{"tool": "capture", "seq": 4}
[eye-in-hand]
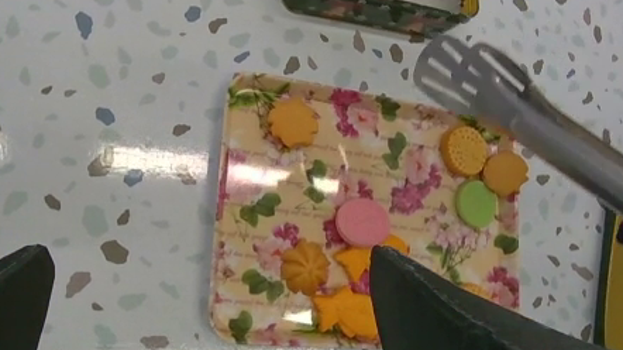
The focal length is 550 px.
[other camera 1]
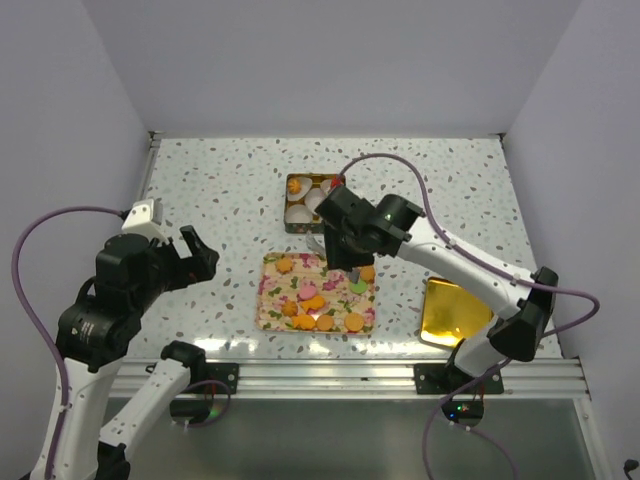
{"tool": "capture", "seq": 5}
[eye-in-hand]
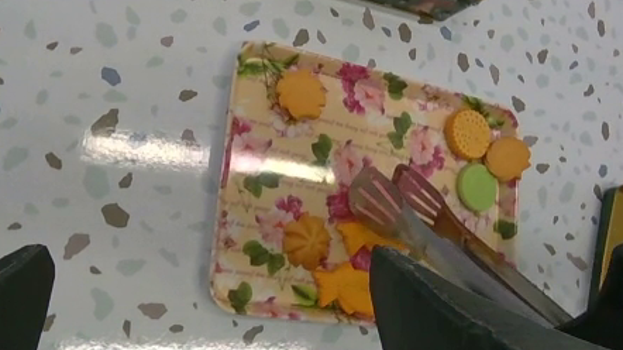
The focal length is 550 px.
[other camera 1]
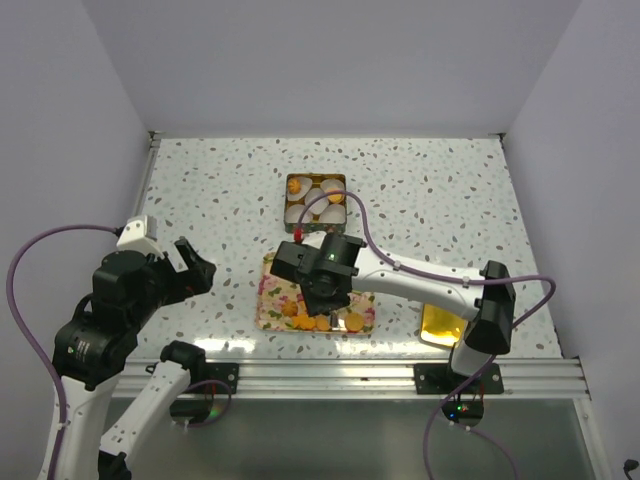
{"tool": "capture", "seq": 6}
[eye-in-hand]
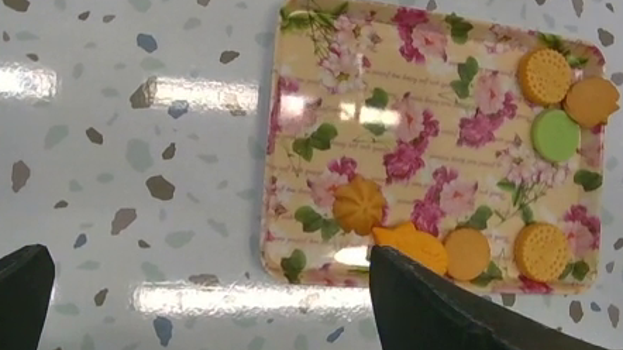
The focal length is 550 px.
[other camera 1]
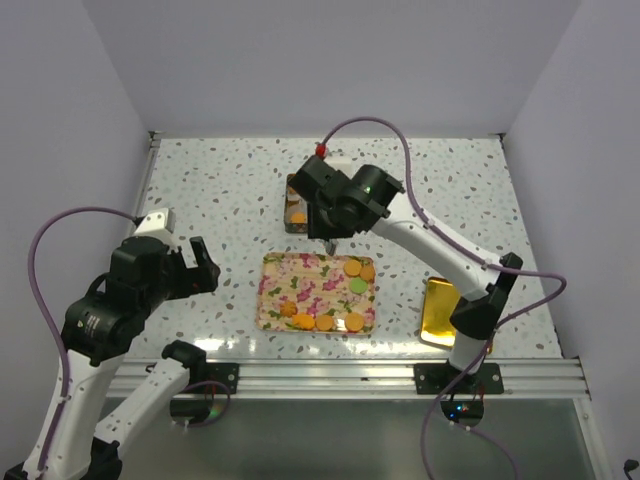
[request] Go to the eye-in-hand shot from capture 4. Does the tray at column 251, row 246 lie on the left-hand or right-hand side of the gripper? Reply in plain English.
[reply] right
